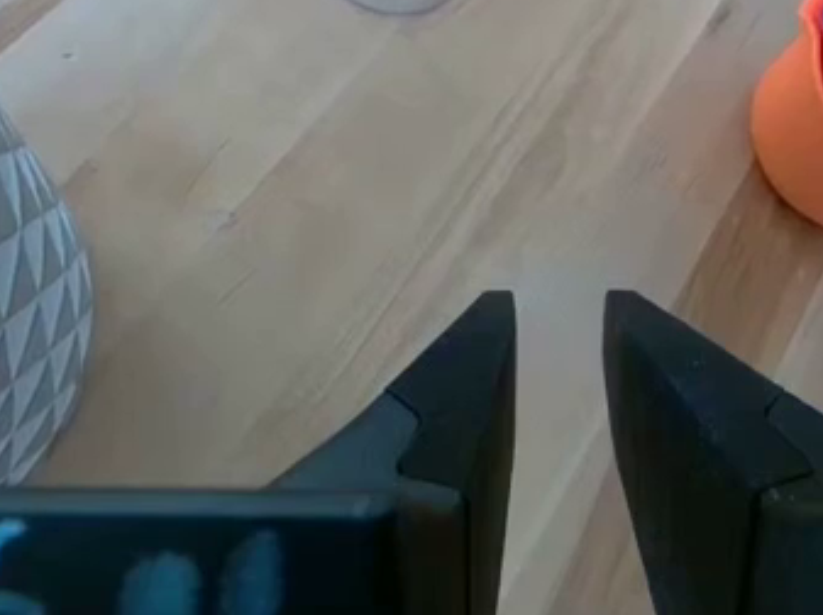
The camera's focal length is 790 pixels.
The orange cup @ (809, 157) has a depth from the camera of 27.4 centimetres.
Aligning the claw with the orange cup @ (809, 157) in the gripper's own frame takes 9.8 centimetres right and 2.7 centimetres down.
